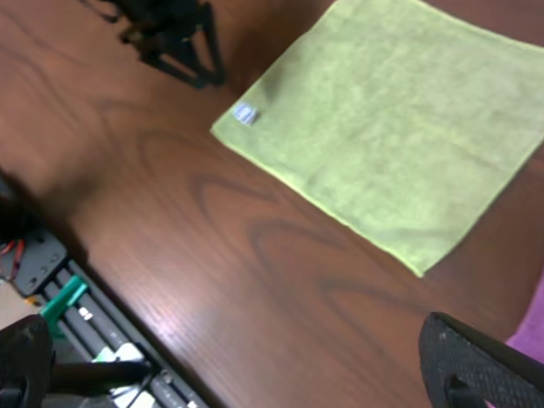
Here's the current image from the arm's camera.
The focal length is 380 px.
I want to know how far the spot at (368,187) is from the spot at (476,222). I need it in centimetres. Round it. Around 11cm, point to point.
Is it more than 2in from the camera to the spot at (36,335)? Yep.
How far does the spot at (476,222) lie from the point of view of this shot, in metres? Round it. The camera is 0.41m from the spot at (476,222).
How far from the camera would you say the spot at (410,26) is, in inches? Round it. It's about 20in away.
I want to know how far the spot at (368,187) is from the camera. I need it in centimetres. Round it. Maybe 44cm.
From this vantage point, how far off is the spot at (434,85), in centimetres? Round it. I'd say 47cm.
